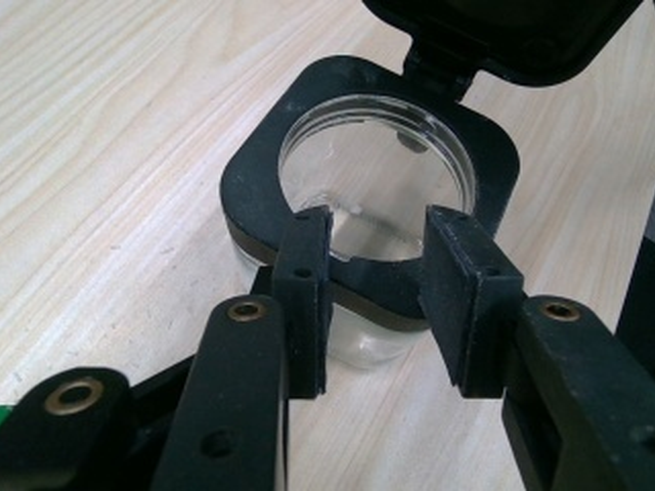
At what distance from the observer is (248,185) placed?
4.69 inches

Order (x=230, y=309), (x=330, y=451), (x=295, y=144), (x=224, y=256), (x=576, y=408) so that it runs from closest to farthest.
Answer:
(x=576, y=408) < (x=230, y=309) < (x=295, y=144) < (x=330, y=451) < (x=224, y=256)

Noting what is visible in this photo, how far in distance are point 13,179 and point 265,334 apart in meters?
0.20

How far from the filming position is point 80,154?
21.5cm

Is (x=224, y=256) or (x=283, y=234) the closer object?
(x=283, y=234)

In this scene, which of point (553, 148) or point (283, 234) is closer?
point (283, 234)

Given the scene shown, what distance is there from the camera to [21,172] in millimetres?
208

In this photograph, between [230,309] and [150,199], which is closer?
[230,309]

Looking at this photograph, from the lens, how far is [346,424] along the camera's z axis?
0.17 metres

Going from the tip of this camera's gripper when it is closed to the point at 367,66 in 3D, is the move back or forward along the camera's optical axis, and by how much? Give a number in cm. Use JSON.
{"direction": "forward", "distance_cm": 3.2}

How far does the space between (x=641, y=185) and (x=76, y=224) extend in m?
0.29

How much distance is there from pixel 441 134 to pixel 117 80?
0.605ft

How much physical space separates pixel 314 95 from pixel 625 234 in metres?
0.19

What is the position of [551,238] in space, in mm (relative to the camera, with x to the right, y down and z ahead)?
(114, -4, 220)

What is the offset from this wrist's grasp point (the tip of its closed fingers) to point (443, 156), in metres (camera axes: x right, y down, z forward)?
(0.026, -0.023, 0.028)

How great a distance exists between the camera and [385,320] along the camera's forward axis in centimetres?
10.3

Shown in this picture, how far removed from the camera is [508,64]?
0.13 m

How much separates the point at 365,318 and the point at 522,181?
16.6 cm

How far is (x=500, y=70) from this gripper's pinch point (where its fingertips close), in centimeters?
6.7

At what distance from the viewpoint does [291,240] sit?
0.301 ft

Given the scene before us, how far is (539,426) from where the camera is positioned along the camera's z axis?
2.72 inches

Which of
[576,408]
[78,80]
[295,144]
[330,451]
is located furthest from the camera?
[78,80]

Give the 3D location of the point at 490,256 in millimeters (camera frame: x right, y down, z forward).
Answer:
(31, 2, 82)

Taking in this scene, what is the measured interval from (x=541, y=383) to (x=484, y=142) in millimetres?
84

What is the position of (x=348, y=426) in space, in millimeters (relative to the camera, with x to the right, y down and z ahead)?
(9, 71, 174)

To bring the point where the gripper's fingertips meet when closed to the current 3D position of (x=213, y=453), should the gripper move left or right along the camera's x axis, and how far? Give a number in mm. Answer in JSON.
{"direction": "left", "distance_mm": 23}

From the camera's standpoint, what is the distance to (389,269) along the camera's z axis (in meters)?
0.10
